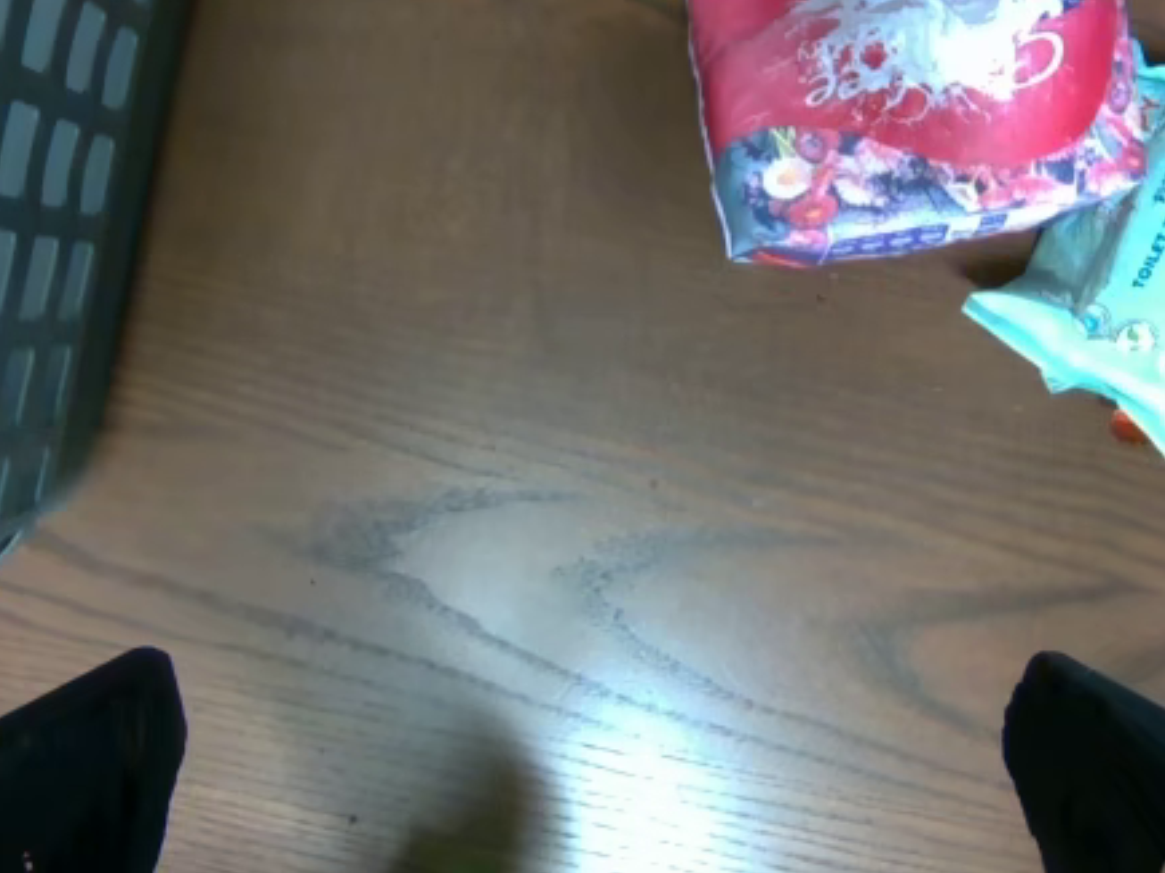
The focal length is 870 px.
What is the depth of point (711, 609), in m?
0.339
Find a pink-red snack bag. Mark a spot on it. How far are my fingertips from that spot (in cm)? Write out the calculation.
Where the fingertips would meet: pixel (579, 702), depth ≈ 9.5 cm
Pink-red snack bag: pixel (922, 121), depth ≈ 26.7 cm
Forward = object depth - fingertip depth = 26.7 - 9.5 = 17.2 cm
Right of the fingertips ≈ 10.4 cm
Down from the fingertips ≈ -11.8 cm
Total distance = √(forward² + right² + down²) = √(17.2² + 10.4² + (-11.8)²) = 23.3 cm
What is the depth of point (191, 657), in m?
0.353
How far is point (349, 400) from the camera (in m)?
0.342
